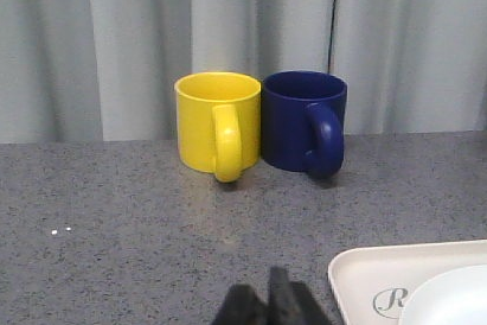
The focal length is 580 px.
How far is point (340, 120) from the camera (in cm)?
59.1
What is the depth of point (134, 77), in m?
0.633
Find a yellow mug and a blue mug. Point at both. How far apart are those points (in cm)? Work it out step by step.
Yellow mug: at (218, 102), depth ≈ 56.1 cm
Blue mug: at (302, 102), depth ≈ 56.6 cm
Gap in the image plane ≈ 8.2 cm
Depth gap = 56.6 - 56.1 = 0.5 cm
Total distance = √(gap in the image plane² + depth gap²) = √(8.2² + 0.5²) = 8.2 cm
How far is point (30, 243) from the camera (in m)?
0.484
